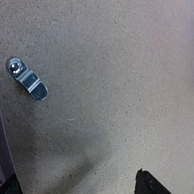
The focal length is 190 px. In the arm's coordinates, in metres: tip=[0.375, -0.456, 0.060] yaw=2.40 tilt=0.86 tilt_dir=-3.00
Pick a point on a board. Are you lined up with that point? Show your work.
Board: pixel (110, 66)
Where the gripper would land if it went straight down: (64, 175)
Offset right in the picture ≈ 0.039 m
Offset up in the picture ≈ 0.072 m
Picture right, in the arm's axes = (cos(yaw), sin(yaw)) = (cos(2.40), sin(2.40)) = (-0.737, 0.675)
Picture up, in the arm's axes = (-sin(yaw), cos(yaw)) = (-0.675, -0.737)
Move = offset right × picture right + offset up × picture up = 0.039 × (-0.737, 0.675) + 0.072 × (-0.675, -0.737) = (-0.077, -0.027) m
Goal = tip + move = (0.375, -0.456) + (-0.077, -0.027) = (0.298, -0.483) m
Distance to move = √((-0.077)² + (-0.027)²) = 0.082 m
Lined up (within 0.02 m)? 0.082 ≥ 0.02, so no
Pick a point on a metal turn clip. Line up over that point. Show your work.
Metal turn clip: pixel (28, 80)
Where the gripper would land if it went straight down: (64, 175)
Offset right in the picture ≈ -0.024 m
Offset up in the picture ≈ 0.055 m
Picture right, in the arm's axes = (cos(yaw), sin(yaw)) = (cos(2.40), sin(2.40)) = (-0.737, 0.675)
Picture up, in the arm's axes = (-sin(yaw), cos(yaw)) = (-0.675, -0.737)
Move = offset right × picture right + offset up × picture up = -0.024 × (-0.737, 0.675) + 0.055 × (-0.675, -0.737) = (-0.019, -0.057) m
Goal = tip + move = (0.375, -0.456) + (-0.019, -0.057) = (0.356, -0.513) m
Distance to move = √((-0.019)² + (-0.057)²) = 0.060 m
Already lined up (within 0.02 m)? 0.060 ≥ 0.02, so no
